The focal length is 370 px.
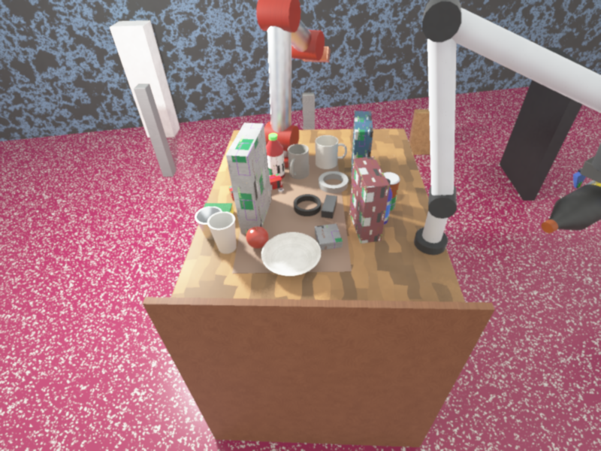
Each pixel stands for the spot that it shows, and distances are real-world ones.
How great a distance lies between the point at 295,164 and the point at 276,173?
8.2 centimetres

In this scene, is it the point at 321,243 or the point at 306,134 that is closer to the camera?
the point at 321,243

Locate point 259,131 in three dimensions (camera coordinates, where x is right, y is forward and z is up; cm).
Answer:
(-12.3, 109.9, 28.4)

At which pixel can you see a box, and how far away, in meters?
[362,135], 1.258 meters

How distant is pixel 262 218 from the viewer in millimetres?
1214

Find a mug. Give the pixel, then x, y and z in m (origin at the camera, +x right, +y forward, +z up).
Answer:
[327, 152], at (0.106, 1.414, 0.281)

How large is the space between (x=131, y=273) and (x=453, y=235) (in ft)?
6.54

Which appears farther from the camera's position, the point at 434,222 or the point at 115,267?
the point at 115,267

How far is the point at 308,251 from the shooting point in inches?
43.91

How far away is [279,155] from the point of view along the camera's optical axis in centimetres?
135.1

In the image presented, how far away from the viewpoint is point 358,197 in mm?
1102

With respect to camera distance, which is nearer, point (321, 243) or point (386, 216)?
point (321, 243)

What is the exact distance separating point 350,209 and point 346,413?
702mm

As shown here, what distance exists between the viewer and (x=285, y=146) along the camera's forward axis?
1413 millimetres

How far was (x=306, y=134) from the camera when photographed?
1.68 metres

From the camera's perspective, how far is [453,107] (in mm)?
834

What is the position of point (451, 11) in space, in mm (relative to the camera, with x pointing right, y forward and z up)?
(288, 695, 407)

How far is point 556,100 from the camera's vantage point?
2.20m

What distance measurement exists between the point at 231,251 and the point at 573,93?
0.93 m
